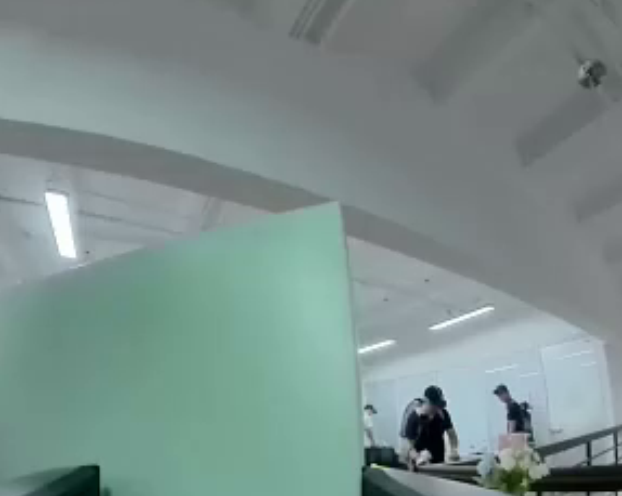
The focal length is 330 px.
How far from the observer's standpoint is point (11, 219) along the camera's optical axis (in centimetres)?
290.0

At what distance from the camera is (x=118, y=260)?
17.1cm

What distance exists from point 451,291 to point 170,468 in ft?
21.601

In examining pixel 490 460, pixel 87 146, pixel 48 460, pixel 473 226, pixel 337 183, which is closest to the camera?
pixel 48 460

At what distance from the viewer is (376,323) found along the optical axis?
7265mm

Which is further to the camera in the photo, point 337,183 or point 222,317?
point 337,183

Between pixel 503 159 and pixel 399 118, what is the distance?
166.5 cm

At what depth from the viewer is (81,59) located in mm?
1167

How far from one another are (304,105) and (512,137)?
8.147ft

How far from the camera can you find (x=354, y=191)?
162.7 centimetres

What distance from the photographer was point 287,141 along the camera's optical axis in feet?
5.055

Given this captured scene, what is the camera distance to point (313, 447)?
9.2 centimetres

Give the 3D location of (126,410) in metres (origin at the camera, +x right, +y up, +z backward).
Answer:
(-0.070, -0.062, -0.102)

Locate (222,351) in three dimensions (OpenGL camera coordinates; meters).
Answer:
(-0.033, -0.039, -0.114)

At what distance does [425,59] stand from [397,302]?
15.638 feet

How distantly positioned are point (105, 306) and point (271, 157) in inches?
53.96

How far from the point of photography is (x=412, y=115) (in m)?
2.383

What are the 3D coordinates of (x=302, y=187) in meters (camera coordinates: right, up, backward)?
(-0.034, 0.265, -1.450)

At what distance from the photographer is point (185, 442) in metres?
0.093

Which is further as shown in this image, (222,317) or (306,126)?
(306,126)

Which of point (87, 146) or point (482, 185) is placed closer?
point (87, 146)

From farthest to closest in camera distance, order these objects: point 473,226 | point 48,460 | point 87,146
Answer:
point 473,226 > point 87,146 > point 48,460

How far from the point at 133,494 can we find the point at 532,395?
6.273 meters
